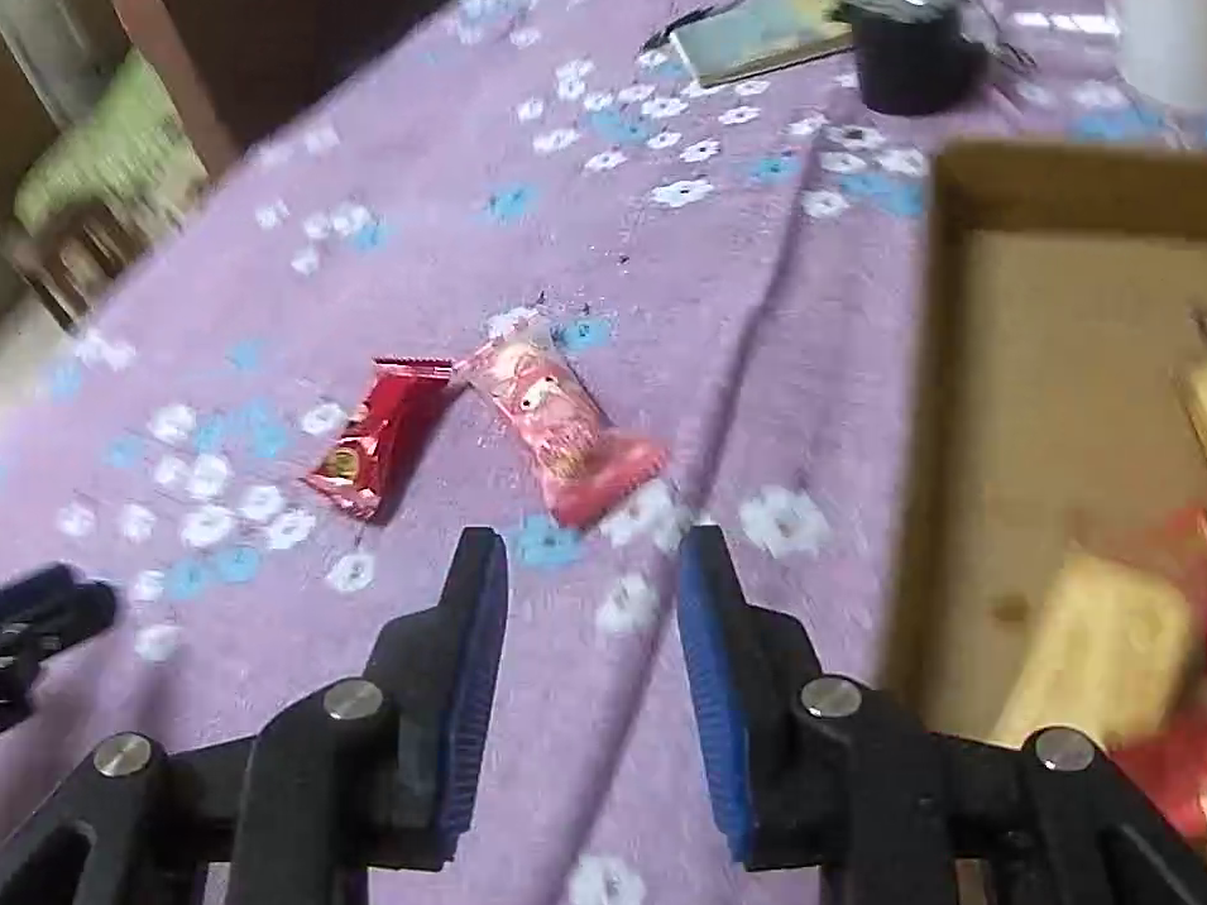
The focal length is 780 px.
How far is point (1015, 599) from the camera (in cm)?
17.7
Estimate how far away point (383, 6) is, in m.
1.53
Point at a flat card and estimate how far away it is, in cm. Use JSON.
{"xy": [764, 36], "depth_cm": 43.7}
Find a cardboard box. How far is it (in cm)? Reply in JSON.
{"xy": [1155, 168], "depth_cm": 22.1}
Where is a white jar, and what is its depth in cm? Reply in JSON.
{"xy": [1193, 4], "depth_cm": 24.7}
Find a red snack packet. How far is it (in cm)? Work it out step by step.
Pixel: (378, 440)
Edges: (356, 409), (421, 450)
Size in pixels = √((421 - 356)² + (450 - 409)²) = 77 px
True size ≈ 2.9 cm
Depth = focal length · true size / size in pixels = 780 · 2.9 / 77 = 29.4 cm
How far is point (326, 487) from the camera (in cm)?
27.4
